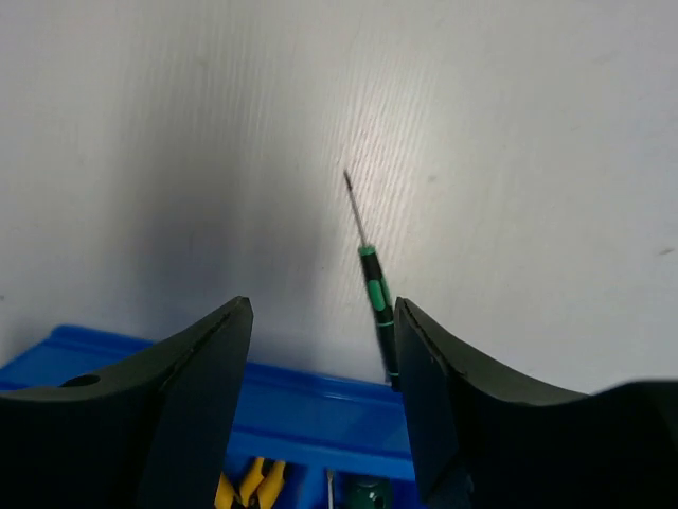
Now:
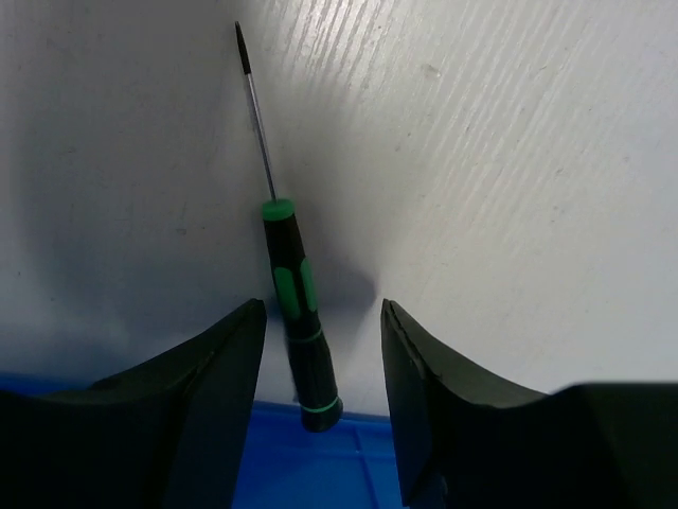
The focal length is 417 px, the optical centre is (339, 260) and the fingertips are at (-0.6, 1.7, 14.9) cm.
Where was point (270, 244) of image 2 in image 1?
[365, 267]
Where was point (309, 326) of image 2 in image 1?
[385, 312]
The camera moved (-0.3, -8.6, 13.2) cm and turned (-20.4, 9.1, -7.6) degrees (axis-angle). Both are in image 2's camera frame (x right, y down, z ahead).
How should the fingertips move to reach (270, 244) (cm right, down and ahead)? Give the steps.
Same point in image 1: (365, 267)
Lens distortion: small
Without the rotation = (365, 267) rotated by (20.4, -9.1, 7.6) degrees = (307, 112)
Parallax in y = 112 − 244 = -132 px
Pixels from centre = 112 − 260 = -148 px
Depth = (focal length × move down − pixels from centre × move ahead) ÷ parallax = (417 × (-8.6) − (-148) × 13.2) ÷ (-132) = (-3586.2 − (-1953.6)) ÷ (-132) = -1632.6 ÷ (-132) = 12.4 cm
Right of the camera = (x − centre x) × depth ÷ focal length = (270 − 339) × 12.4 ÷ 417 = -2.1 cm
Down from the camera = (y − centre y) × depth ÷ focal length = (244 − 260) × 12.4 ÷ 417 = -0.5 cm
From the fingertips = (right, down, depth) − fingertips = (-2.1, -0.5, 12.4) − (-0.6, 1.7, 14.9) = (-1.5, -2.2, -2.5) cm
Would the fingertips close on that exact spot? no
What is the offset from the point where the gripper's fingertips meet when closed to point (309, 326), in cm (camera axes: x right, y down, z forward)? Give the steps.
Same point in image 1: (385, 312)
Lens distortion: small
Without the rotation = (385, 312) rotated by (20.4, -9.1, 7.6) degrees = (321, 163)
Parallax in y = 163 − 326 = -163 px
Pixels from centre = 163 − 260 = -97 px
Depth = (focal length × move down − pixels from centre × move ahead) ÷ parallax = (417 × (-8.6) − (-97) × 13.2) ÷ (-163) = (-3586.2 − (-1280.4)) ÷ (-163) = -2305.8 ÷ (-163) = 14.1 cm
Right of the camera = (x − centre x) × depth ÷ focal length = (309 − 339) × 14.1 ÷ 417 = -1.0 cm
Down from the camera = (y − centre y) × depth ÷ focal length = (326 − 260) × 14.1 ÷ 417 = 2.2 cm
From the fingertips = (right, down, depth) − fingertips = (-1.0, 2.2, 14.1) − (-0.6, 1.7, 14.9) = (-0.4, 0.5, -0.8) cm
Would the fingertips close on that exact spot? yes
